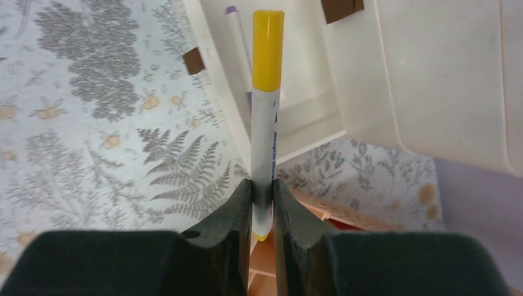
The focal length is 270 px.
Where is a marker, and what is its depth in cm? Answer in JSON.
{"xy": [267, 18], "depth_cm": 9.8}
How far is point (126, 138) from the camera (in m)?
0.291
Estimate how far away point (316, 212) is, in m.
0.284
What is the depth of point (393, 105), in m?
0.213
